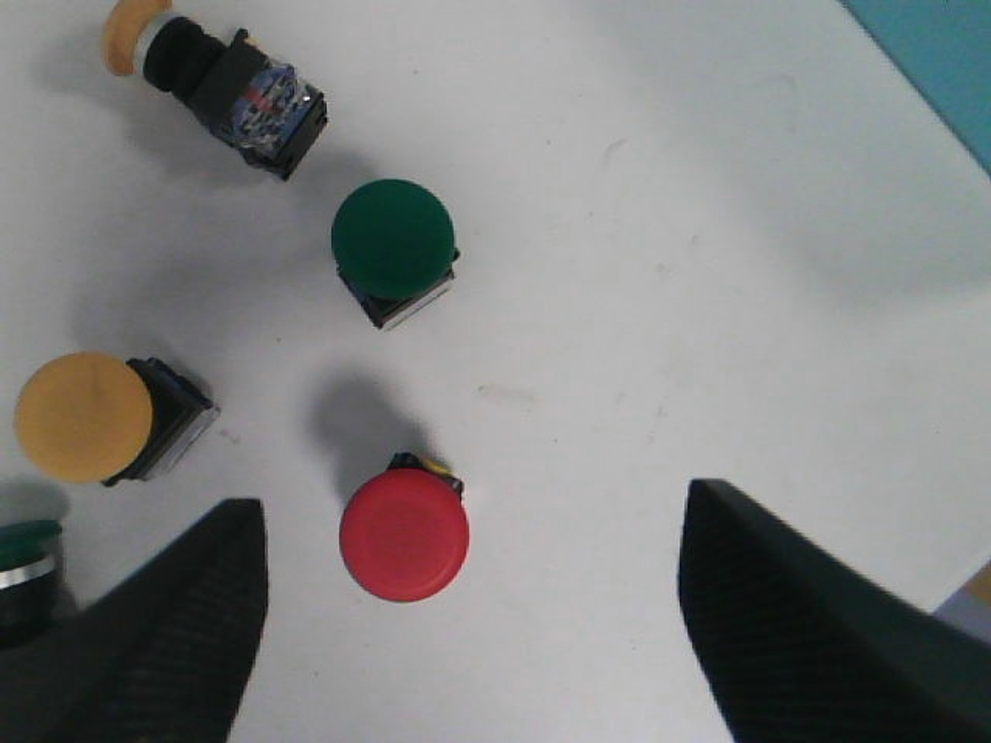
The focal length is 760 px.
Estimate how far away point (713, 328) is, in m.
0.323
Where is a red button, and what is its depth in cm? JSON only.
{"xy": [404, 533], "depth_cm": 23.1}
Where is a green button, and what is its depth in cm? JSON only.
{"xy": [394, 231], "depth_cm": 24.2}
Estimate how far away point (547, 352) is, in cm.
31.5
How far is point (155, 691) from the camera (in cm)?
7.7
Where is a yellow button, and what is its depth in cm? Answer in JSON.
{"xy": [82, 417], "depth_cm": 22.6}
